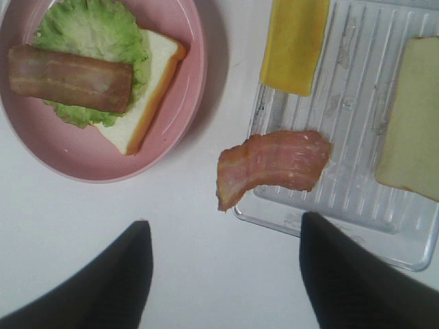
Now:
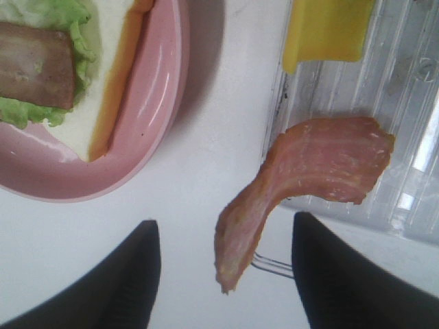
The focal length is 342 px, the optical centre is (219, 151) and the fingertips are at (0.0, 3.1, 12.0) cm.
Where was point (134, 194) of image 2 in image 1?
[149, 187]
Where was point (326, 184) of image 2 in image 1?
[288, 176]
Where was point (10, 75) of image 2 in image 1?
[85, 90]
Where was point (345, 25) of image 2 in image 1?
[299, 73]
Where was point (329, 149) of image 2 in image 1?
[290, 152]
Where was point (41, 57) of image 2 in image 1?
[109, 79]
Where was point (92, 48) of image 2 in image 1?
[145, 76]
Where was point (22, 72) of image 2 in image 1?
[94, 89]
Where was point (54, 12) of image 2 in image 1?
[125, 53]
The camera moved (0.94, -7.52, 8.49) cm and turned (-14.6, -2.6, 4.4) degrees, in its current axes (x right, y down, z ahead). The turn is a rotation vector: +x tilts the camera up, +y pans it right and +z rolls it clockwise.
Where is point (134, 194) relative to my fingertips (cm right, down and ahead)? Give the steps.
In image 1: (149, 187)
Lens distortion: small
With the camera's turn undone = (149, 187) rotated by (14.6, 2.6, -4.4) degrees = (164, 104)
Shift in y = 104 − 194 = -90 px
Pixels from centre = 104 − 151 = -47 px
Depth = (focal length × move down − pixels from centre × move ahead) ÷ shift = (342 × (-7.52) − (-47) × 8.49) ÷ (-90) = (-2571.84 − (-399.03)) ÷ (-90) = -2172.81 ÷ (-90) = 24.1 cm
Right of the camera = (x − centre x) × depth ÷ focal length = (134 − 219) × 24.1 ÷ 342 = -6.0 cm
Down from the camera = (y − centre y) × depth ÷ focal length = (194 − 151) × 24.1 ÷ 342 = 3.0 cm
Offset = (right, down, depth) − fingertips = (-6.0, 3.0, 24.1) − (0.0, 3.1, 12.0) = (-6.0, -0.1, 12.1) cm
Would the fingertips close on that exact spot? no
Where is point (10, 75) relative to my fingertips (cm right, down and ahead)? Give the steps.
In image 1: (85, 90)
Lens distortion: small
With the camera's turn undone = (85, 90) rotated by (14.6, 2.6, -4.4) degrees = (85, 7)
Shift in x = 85 − 10 = 75 px
Pixels from centre = 85 − 219 = -134 px
Depth = (focal length × move right − pixels from centre × move ahead) ÷ shift = (342 × 0.94 − (-134) × 8.49) ÷ 75 = (321.48 − (-1137.66)) ÷ 75 = 1459.14 ÷ 75 = 19.5 cm
Right of the camera = (x − centre x) × depth ÷ focal length = (10 − 219) × 19.5 ÷ 342 = -11.9 cm
Down from the camera = (y − centre y) × depth ÷ focal length = (75 − 151) × 19.5 ÷ 342 = -4.3 cm
Offset = (right, down, depth) − fingertips = (-11.9, -4.3, 19.5) − (0.0, 3.1, 12.0) = (-11.9, -7.4, 7.5) cm
Would the fingertips close on that exact spot? no
